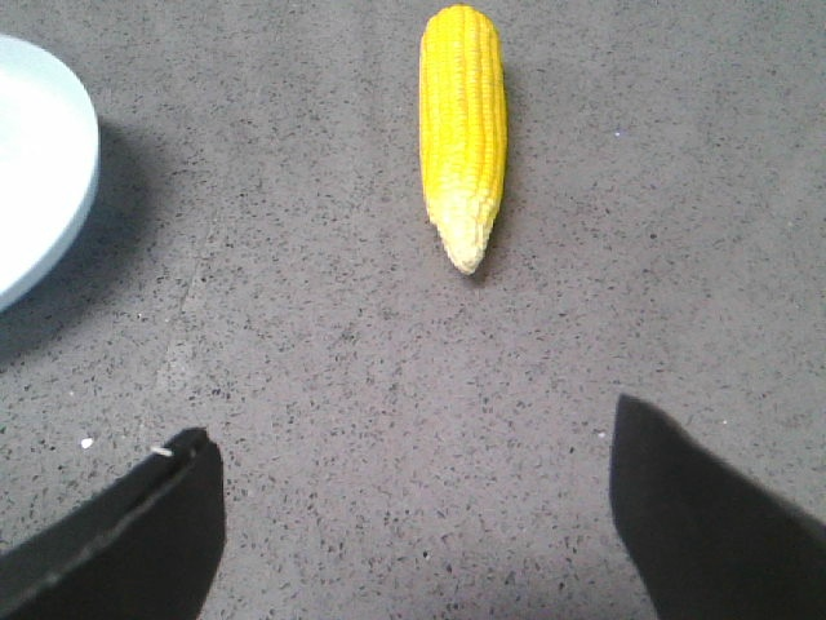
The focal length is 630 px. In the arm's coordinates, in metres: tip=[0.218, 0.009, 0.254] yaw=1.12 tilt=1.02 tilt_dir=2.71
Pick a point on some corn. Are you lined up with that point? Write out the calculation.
Corn: pixel (462, 115)
Spot straight below the gripper: below the image
Gap right in the image ≈ 0.021 m
Gap up in the image ≈ 0.227 m
Image right, in the arm's axes = (cos(yaw), sin(yaw)) = (cos(1.12), sin(1.12)) = (0.436, 0.900)
Image up, in the arm's axes = (-sin(yaw), cos(yaw)) = (-0.900, 0.436)
Move = gap right * image right + gap up * image up = 0.021 * (0.436, 0.900) + 0.227 * (-0.900, 0.436) = (-0.195, 0.118) m
New position = tip + move = (0.218, 0.009) + (-0.195, 0.118) = (0.023, 0.127) m
Distance to move = sqrt((-0.195)^2 + 0.118^2) = 0.228 m
Lined up (within 0.02 m)? 0.228 >= 0.02, so no
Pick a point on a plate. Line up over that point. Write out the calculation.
Plate: pixel (49, 142)
Spot straight below the gripper: below the image
Gap right in the image ≈ -0.215 m
Gap up in the image ≈ 0.251 m
Image right, in the arm's axes = (cos(yaw), sin(yaw)) = (cos(1.12), sin(1.12)) = (0.436, 0.900)
Image up, in the arm's axes = (-sin(yaw), cos(yaw)) = (-0.900, 0.436)
Move = gap right * image right + gap up * image up = -0.215 * (0.436, 0.900) + 0.251 * (-0.900, 0.436) = (-0.320, -0.084) m
New position = tip + move = (0.218, 0.009) + (-0.320, -0.084) = (-0.102, -0.075) m
Distance to move = sqrt((-0.320)^2 + (-0.084)^2) = 0.331 m
Lined up before moving (within 0.02 m)? 0.331 >= 0.02, so no
